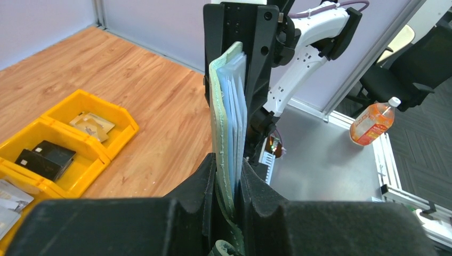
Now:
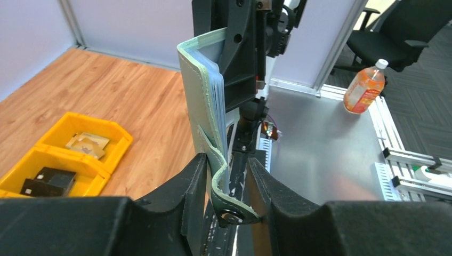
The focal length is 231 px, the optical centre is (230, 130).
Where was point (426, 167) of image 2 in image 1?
[420, 210]
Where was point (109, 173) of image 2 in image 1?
[110, 159]
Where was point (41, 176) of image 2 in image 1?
[39, 149]
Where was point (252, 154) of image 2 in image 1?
[255, 166]
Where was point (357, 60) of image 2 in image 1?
[363, 92]
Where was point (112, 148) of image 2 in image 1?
[116, 134]
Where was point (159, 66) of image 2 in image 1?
[174, 61]
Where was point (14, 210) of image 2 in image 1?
on the gripper
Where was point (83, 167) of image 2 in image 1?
[84, 148]
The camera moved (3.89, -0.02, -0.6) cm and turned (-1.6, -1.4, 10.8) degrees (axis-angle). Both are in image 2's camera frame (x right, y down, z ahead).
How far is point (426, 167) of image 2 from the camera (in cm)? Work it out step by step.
In image 1: (420, 210)
Lens distortion: small
Corrected for the turn = (420, 210) rotated by (1.6, 1.4, -10.8) degrees = (440, 167)
Shift in x = 440 - 426 = 14 px
Pixels from centre = 440 - 230 = 210 px
Depth = (focal length × move right - pixels from centre × move ahead) / shift = (231 × 3.89 - 210 × (-0.6)) / 14 = (898.59 - (-126)) / 14 = 1024.59 / 14 = 73.2 cm
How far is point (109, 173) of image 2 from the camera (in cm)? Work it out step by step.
In image 1: (110, 159)
Lens distortion: small
Corrected for the turn = (110, 159) rotated by (1.6, 1.4, -10.8) degrees = (124, 173)
Shift in x = 124 - 109 = 15 px
Pixels from centre = 124 - 230 = -106 px
Depth = (focal length × move right - pixels from centre × move ahead) / shift = (231 × 3.89 - (-106) × (-0.6)) / 15 = (898.59 - 63.6) / 15 = 834.99 / 15 = 55.7 cm
